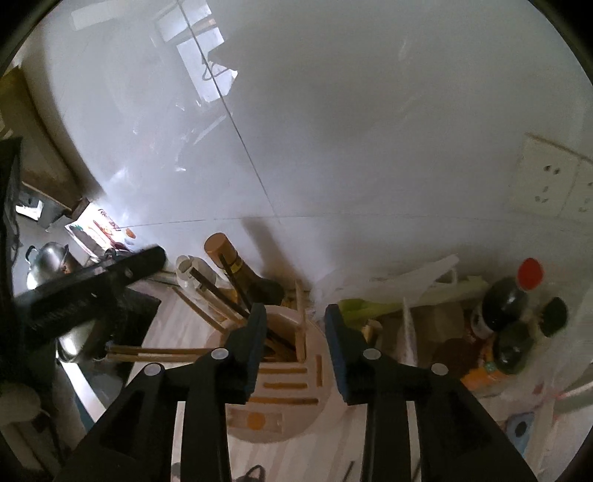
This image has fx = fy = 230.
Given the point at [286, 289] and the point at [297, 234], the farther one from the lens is the point at [286, 289].
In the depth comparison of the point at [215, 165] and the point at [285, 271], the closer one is the point at [215, 165].
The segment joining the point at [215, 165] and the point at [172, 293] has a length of 40.5 cm.
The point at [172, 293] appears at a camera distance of 51.6 cm.
